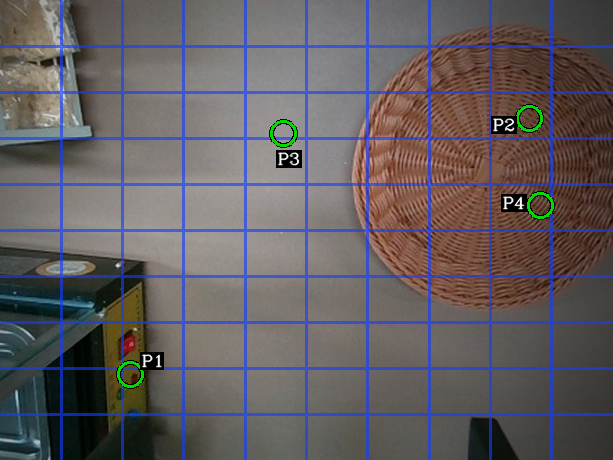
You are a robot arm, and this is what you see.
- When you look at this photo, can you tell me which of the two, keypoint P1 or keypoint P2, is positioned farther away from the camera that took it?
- keypoint P1
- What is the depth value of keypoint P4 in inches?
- around 22.9 in
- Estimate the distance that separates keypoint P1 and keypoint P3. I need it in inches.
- around 13.5 in
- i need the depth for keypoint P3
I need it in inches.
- around 24.6 in
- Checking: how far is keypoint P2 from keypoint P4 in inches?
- around 3.7 in
